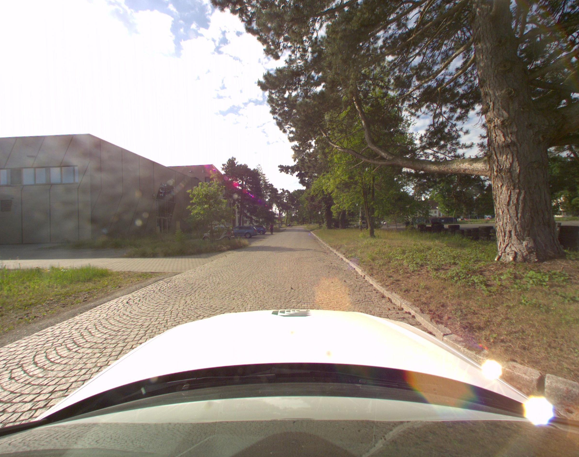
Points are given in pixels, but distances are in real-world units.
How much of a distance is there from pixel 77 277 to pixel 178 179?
109ft

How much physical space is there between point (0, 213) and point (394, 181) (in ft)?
117

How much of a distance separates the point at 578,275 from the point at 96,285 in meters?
10.5

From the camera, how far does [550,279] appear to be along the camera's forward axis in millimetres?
4001

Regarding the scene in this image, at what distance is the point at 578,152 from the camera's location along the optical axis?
705cm

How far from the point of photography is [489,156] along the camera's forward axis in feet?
17.9

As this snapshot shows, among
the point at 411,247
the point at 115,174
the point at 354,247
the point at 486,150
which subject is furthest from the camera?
the point at 115,174

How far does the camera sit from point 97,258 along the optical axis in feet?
38.4

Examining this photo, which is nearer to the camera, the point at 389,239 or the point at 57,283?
the point at 57,283

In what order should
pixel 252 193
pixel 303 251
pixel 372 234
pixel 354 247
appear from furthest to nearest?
pixel 252 193
pixel 372 234
pixel 303 251
pixel 354 247

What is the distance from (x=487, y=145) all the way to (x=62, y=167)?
30704 millimetres

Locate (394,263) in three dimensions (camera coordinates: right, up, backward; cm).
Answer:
(314, -103, -704)

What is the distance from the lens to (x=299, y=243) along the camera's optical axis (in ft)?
59.5

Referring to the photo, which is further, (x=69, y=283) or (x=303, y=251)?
(x=303, y=251)

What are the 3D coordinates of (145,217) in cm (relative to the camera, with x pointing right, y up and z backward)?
(-1794, 133, -2893)

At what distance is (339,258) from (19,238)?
29.8 metres

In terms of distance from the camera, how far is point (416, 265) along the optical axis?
6431 mm

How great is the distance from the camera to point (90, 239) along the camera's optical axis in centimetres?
1897

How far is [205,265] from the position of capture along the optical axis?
29.7 ft

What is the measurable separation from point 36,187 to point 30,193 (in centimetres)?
73

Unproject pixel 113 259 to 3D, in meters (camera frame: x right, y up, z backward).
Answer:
(-8.56, -1.46, -11.35)

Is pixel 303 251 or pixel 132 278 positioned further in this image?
pixel 303 251

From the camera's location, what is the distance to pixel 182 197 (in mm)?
38068
